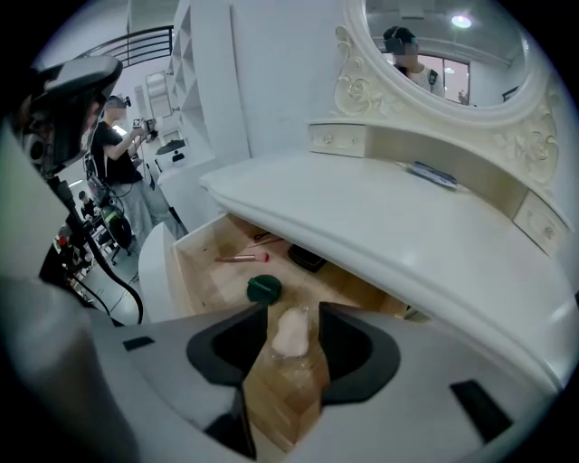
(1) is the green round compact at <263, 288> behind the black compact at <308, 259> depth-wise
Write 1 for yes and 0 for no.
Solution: 0
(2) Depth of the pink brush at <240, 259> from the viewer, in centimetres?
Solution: 25.2 cm
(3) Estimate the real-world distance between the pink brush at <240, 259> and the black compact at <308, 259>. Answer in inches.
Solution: 5.1 in
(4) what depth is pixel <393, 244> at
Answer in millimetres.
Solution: 85 mm
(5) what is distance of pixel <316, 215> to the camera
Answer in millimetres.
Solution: 118 mm
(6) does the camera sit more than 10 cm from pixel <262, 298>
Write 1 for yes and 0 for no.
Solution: 1
